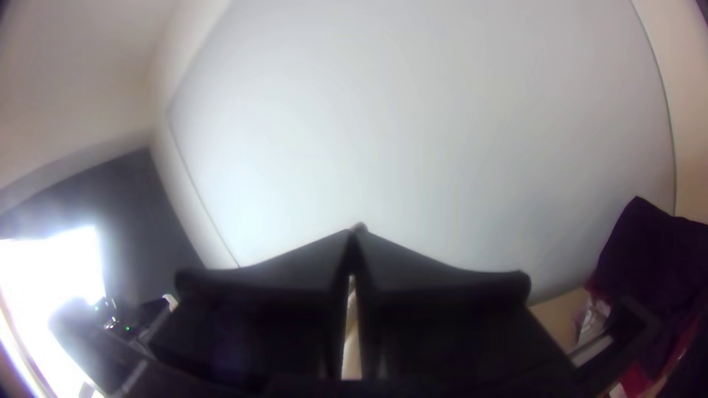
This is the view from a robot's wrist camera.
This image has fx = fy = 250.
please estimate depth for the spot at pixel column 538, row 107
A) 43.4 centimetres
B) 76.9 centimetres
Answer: A
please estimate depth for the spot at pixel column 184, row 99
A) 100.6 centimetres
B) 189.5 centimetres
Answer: A
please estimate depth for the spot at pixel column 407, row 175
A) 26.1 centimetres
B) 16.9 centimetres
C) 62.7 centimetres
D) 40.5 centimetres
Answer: C
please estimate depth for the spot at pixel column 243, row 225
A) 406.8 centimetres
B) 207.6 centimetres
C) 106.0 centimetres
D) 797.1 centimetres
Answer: C
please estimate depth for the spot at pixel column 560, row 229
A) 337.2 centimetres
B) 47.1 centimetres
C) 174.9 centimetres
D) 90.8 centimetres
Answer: B
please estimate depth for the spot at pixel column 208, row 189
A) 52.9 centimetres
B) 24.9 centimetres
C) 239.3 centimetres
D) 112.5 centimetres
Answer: D
